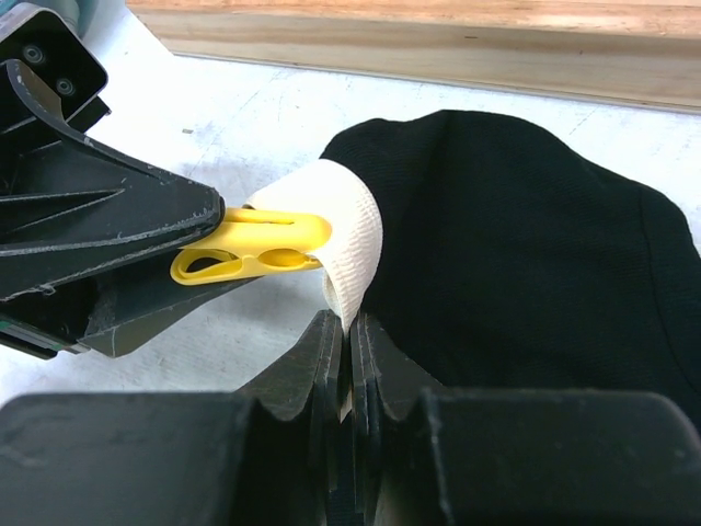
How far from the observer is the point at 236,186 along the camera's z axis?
295 millimetres

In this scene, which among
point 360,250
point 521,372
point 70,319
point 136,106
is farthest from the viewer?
point 136,106

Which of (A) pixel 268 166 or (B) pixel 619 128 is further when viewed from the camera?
(A) pixel 268 166

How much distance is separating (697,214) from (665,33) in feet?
0.275

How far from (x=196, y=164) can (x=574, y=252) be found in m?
0.252

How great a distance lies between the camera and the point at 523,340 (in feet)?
0.664

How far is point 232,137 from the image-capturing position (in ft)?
1.011

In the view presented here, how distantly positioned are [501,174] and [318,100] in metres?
0.139

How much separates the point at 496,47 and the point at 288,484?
233 millimetres

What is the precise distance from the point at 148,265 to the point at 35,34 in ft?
0.421

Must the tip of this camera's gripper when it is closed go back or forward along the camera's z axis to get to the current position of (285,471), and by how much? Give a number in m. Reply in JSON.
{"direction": "back", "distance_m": 0.096}

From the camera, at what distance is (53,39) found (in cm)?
19.7

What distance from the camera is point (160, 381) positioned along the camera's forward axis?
0.269 meters

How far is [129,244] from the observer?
0.123 metres

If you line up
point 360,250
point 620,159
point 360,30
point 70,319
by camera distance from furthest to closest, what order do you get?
point 360,30, point 620,159, point 70,319, point 360,250

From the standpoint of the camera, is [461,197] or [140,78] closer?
[461,197]

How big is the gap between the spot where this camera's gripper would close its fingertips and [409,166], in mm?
70

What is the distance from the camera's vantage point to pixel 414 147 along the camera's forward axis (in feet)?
0.595

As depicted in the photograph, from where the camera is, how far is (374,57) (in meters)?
0.265

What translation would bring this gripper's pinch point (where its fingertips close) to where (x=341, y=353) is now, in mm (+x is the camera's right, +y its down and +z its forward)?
(1, 7, -29)

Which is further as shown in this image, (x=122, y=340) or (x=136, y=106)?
(x=136, y=106)

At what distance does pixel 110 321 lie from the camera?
0.154 m

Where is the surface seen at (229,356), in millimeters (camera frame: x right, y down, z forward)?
(-72, 57, 259)

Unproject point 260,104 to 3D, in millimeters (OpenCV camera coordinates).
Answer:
(-63, -113, 309)

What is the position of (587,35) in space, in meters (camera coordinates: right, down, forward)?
(0.110, -0.104, 0.196)

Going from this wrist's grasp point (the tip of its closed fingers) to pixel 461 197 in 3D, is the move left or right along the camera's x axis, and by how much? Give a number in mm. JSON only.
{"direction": "right", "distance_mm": 60}

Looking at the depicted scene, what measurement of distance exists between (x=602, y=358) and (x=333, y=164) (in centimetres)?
14.9
